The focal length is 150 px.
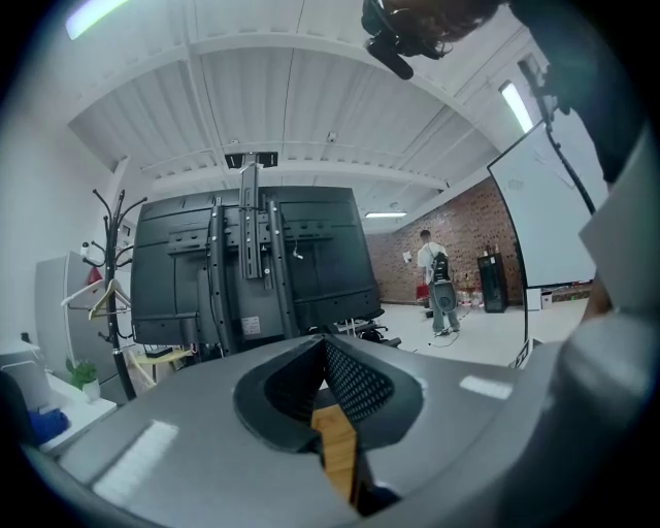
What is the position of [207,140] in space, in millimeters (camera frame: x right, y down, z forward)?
(-1202, -1231, 1116)

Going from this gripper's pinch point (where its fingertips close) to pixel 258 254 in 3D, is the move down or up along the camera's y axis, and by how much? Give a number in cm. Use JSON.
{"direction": "up", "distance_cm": 7.6}

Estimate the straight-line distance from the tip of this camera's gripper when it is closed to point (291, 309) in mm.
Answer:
370

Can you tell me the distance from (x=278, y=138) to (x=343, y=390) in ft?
6.555

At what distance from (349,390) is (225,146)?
2097 millimetres

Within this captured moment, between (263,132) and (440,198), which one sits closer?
(263,132)

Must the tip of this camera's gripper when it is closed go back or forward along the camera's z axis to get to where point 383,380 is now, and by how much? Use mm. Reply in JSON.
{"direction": "back", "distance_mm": 52}

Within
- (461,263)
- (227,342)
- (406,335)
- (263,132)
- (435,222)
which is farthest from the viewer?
(435,222)

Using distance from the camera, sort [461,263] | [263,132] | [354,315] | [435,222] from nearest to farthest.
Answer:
[354,315]
[263,132]
[461,263]
[435,222]

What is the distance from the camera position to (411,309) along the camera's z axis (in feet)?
10.550

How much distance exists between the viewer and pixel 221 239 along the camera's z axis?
1.442 feet

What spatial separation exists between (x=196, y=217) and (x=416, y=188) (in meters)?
3.279

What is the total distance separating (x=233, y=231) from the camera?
48.4 cm

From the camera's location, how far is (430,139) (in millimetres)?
1534

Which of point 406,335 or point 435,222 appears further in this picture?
point 435,222

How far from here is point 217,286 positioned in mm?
396

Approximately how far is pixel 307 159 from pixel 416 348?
2.746m

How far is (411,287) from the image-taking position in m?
3.498

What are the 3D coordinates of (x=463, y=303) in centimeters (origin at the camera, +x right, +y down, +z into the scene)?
(263.2, 81.9, 234.0)

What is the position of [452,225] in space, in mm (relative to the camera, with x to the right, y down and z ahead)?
(2516, -709, 2553)

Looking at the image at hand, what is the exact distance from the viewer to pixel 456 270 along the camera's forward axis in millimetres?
2516

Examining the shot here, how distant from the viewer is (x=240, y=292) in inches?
19.38

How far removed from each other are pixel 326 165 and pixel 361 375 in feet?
7.095

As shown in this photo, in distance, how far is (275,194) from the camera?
2.123ft

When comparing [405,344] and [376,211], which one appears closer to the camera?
[405,344]

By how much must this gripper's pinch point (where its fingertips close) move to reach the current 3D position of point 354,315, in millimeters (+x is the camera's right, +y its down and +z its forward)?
(107, 164, 489)

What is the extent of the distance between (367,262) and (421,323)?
2.445 m
